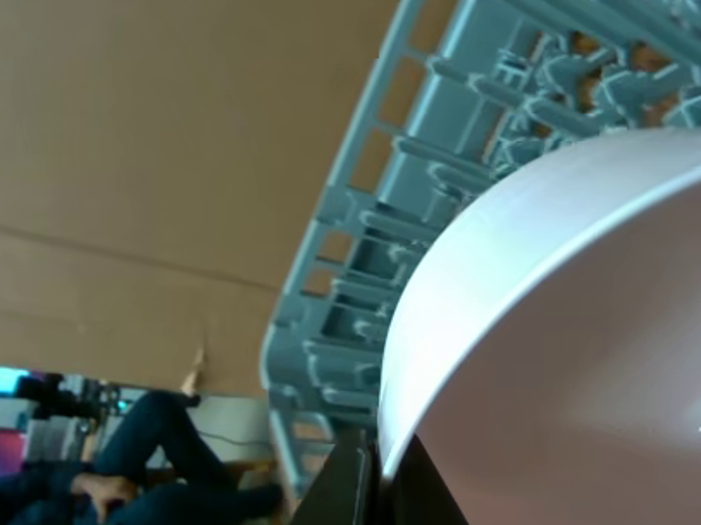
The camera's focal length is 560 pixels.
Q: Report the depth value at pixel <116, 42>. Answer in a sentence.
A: The distance between the lens and pixel <116, 42> is 45.5 centimeters.
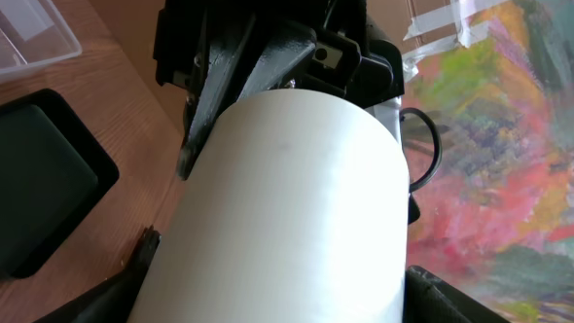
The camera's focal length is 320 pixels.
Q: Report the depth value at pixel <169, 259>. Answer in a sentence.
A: The distance between the lens and pixel <169, 259> is 7.4 centimeters.
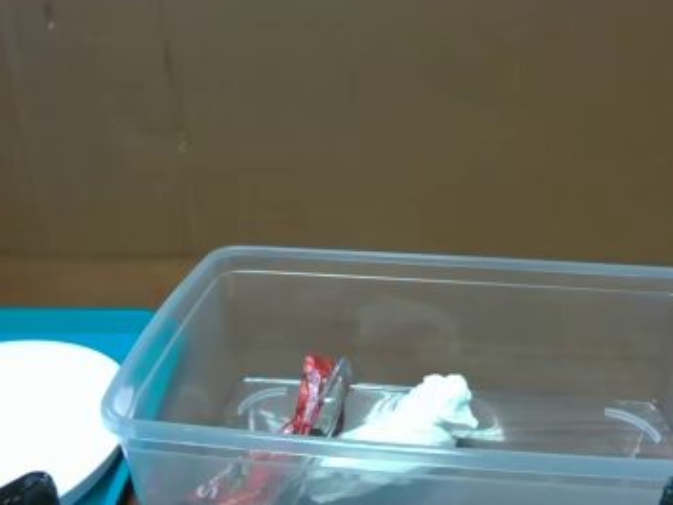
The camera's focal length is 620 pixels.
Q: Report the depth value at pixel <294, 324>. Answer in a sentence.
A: The distance between the lens and pixel <294, 324> is 42.4 centimeters.
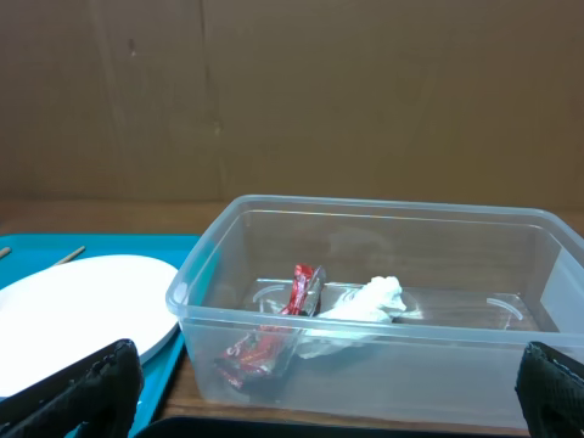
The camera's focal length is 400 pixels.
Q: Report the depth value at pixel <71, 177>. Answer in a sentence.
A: The distance between the lens and pixel <71, 177> is 66.3 centimeters.
